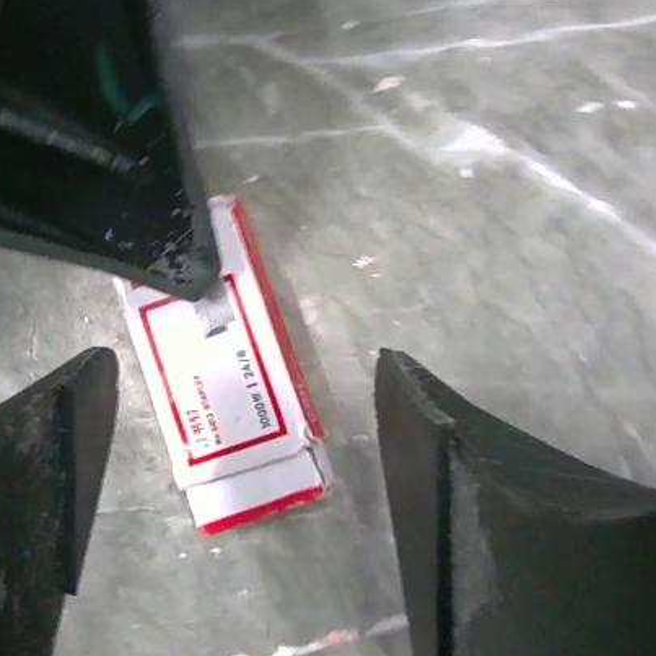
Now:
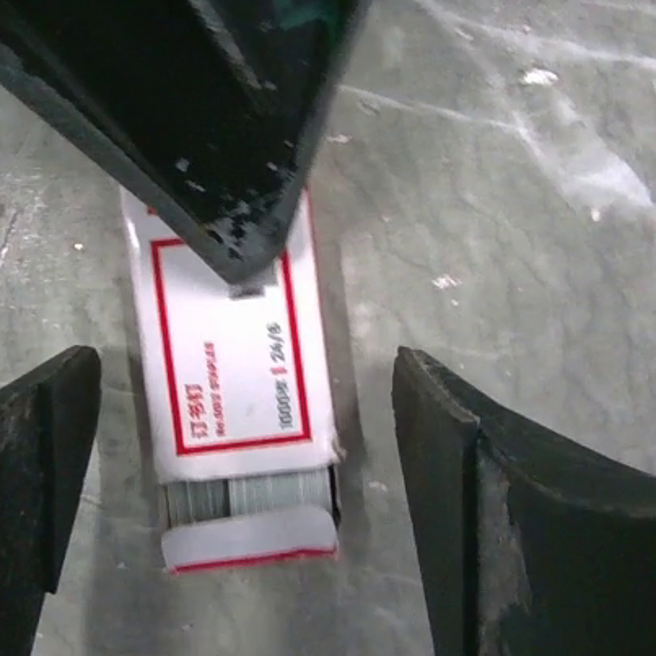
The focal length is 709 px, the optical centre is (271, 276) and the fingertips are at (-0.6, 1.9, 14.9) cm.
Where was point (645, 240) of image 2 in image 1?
[511, 179]
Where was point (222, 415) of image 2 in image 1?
[217, 429]
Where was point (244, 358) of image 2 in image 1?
[225, 383]
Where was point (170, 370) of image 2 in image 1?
[171, 401]
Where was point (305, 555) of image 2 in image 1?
[303, 501]
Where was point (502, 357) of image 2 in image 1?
[426, 306]
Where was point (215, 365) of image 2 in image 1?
[204, 391]
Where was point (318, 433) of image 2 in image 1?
[292, 426]
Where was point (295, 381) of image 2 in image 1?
[265, 387]
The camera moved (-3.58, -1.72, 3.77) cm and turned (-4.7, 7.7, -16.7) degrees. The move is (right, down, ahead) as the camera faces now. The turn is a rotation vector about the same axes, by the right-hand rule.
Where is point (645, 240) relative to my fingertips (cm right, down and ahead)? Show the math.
Same point in image 1: (511, 179)
Lens distortion: small
With the camera's turn undone = (511, 179) rotated by (4.7, -7.7, 16.7) degrees = (437, 183)
Disparity in x = 437 - 645 = -208 px
Pixels from centre = 437 - 271 = 166 px
Depth = (focal length · move right - pixels from centre · move ahead) / disparity = (709 · (-3.58) - 166 · 3.77) / (-208) = (-2538.22 - 625.82) / (-208) = -3164.04 / (-208) = 15.2 cm
Right of the camera = (x - centre x) · depth / focal length = (645 - 271) · 15.2 / 709 = 8.0 cm
Down from the camera = (y - centre y) · depth / focal length = (240 - 276) · 15.2 / 709 = -0.8 cm
From the fingertips = (right, down, depth) - fingertips = (8.0, -0.8, 15.2) - (-0.6, 1.9, 14.9) = (8.6, -2.7, 0.3) cm
Is that point where the fingertips would close? no
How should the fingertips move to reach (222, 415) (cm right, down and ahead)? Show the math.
Same point in image 1: (217, 429)
Lens distortion: small
With the camera's turn undone = (217, 429) rotated by (4.7, -7.7, 16.7) degrees = (88, 337)
Disparity in x = 88 - 222 = -134 px
Pixels from centre = 88 - 271 = -183 px
Depth = (focal length · move right - pixels from centre · move ahead) / disparity = (709 · (-3.58) - (-183) · 3.77) / (-134) = (-2538.22 - (-689.91)) / (-134) = -1848.31 / (-134) = 13.8 cm
Right of the camera = (x - centre x) · depth / focal length = (222 - 271) · 13.8 / 709 = -1.0 cm
Down from the camera = (y - centre y) · depth / focal length = (415 - 276) · 13.8 / 709 = 2.7 cm
From the fingertips = (right, down, depth) - fingertips = (-1.0, 2.7, 13.8) - (-0.6, 1.9, 14.9) = (-0.4, 0.8, -1.1) cm
Is that point where the fingertips would close? yes
